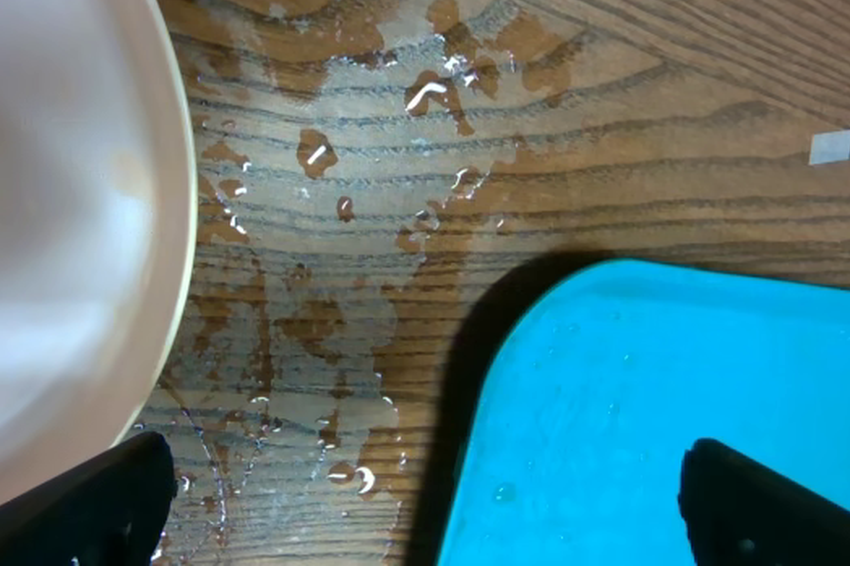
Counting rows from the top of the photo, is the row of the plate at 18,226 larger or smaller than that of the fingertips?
The row number is smaller for the plate at 18,226.
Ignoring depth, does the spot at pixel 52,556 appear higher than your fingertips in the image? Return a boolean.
False.
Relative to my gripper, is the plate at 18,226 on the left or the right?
Looks like left.
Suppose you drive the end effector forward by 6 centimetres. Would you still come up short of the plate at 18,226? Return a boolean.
false
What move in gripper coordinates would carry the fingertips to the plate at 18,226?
It's 9.2 centimetres to the left, 3.0 centimetres up and 4.0 centimetres forward.
